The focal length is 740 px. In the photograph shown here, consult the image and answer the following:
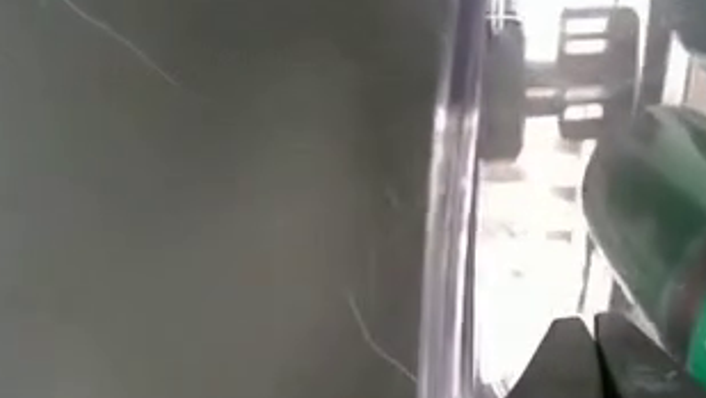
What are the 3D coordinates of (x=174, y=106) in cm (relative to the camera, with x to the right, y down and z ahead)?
(-3.5, -1.9, 16.2)

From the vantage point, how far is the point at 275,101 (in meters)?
0.160

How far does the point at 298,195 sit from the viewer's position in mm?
166

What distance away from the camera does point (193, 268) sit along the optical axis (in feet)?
0.567

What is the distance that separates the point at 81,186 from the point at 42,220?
12mm

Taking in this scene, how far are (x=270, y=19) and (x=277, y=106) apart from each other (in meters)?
0.017

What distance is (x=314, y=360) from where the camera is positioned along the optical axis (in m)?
0.178

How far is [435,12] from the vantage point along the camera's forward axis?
15.4 centimetres

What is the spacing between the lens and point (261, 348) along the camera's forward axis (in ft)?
0.583

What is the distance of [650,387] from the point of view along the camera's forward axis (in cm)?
7.6

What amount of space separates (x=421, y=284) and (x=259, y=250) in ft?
0.120

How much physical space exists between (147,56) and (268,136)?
27 mm

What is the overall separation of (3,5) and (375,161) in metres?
0.076

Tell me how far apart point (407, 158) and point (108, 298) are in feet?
0.238

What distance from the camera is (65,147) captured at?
16.6 cm

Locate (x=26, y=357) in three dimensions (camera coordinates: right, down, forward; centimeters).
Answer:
(-7.1, 3.6, 18.2)

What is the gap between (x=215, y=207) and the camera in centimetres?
16.8

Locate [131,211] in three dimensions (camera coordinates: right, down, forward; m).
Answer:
(-0.045, 0.003, 0.169)
